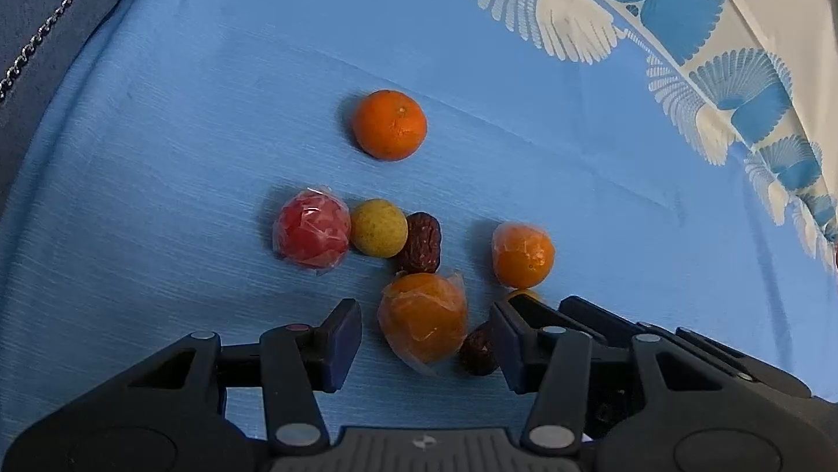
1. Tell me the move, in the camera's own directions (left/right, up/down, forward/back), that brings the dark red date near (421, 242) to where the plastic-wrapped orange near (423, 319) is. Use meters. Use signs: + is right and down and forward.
0.001, 0.028, -0.033
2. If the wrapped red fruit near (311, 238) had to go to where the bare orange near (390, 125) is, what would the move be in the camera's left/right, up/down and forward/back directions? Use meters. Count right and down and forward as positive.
0.027, -0.052, 0.042
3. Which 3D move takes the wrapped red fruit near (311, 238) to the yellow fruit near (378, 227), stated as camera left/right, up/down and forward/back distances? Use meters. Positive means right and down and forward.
0.024, -0.003, 0.023
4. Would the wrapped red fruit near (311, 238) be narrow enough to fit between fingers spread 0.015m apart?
no
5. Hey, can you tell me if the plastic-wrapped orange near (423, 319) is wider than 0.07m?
no
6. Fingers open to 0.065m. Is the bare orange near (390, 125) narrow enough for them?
yes
